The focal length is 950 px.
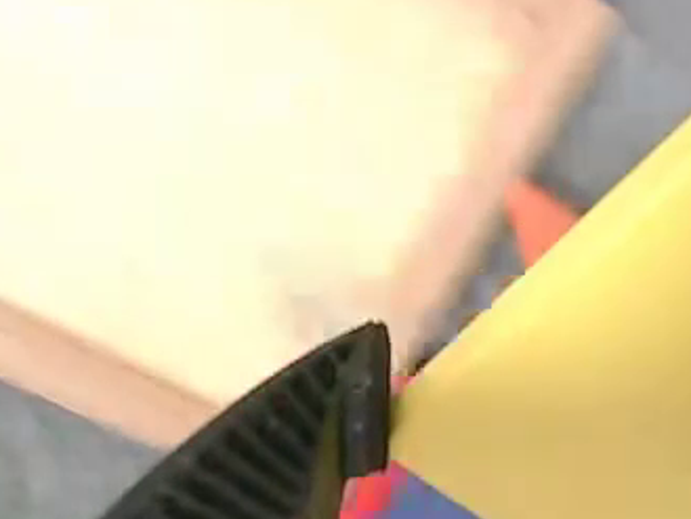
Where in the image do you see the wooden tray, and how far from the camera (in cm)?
[513, 143], 18.4 cm

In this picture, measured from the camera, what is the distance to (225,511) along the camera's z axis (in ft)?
0.317

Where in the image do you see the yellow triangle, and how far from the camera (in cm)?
[658, 335], 10.7 cm

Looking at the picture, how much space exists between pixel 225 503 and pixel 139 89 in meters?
0.110

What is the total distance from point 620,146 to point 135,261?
4.02 inches

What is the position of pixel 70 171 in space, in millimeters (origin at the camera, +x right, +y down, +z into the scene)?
(-53, -17, 191)

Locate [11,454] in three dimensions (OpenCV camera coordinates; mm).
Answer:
(-69, 40, 212)

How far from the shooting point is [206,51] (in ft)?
0.604

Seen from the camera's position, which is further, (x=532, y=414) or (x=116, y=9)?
(x=116, y=9)

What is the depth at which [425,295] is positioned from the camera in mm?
201

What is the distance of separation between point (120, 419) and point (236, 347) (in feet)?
0.092

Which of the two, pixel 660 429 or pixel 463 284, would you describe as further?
pixel 463 284

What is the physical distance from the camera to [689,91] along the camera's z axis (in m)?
0.192

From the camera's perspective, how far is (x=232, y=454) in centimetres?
10.3

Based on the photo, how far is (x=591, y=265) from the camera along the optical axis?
0.104 meters

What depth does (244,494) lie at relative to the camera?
0.322 feet

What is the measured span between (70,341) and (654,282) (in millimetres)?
135

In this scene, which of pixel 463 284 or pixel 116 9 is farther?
pixel 463 284

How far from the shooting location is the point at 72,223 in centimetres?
19.4
